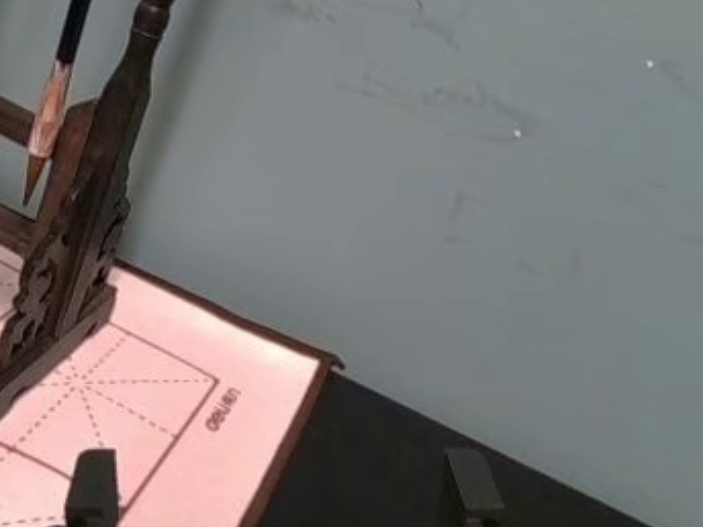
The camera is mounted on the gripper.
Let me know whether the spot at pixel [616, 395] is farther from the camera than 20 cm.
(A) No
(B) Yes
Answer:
(B)
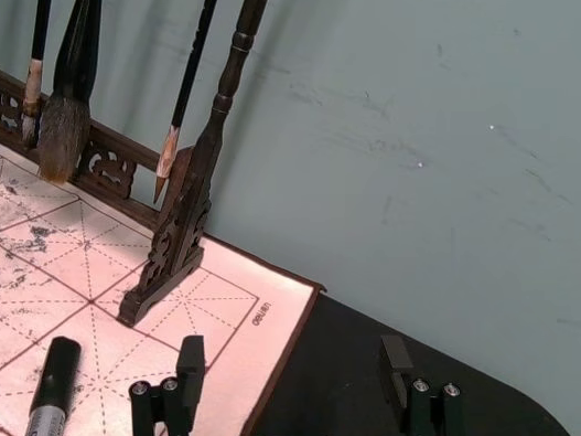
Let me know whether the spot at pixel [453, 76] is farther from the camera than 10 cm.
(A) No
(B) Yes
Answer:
(B)
